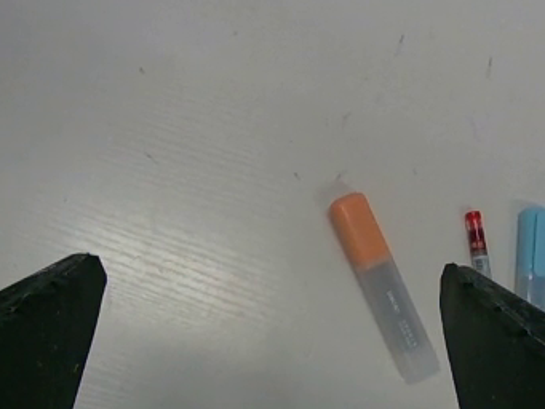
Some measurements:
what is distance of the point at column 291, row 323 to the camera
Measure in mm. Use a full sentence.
The point at column 291, row 323 sits 371 millimetres from the camera.
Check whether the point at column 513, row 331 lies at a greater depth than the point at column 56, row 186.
no
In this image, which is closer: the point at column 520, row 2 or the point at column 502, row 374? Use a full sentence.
In the comparison between the point at column 520, row 2 and the point at column 502, row 374, the closer to the camera is the point at column 502, row 374.
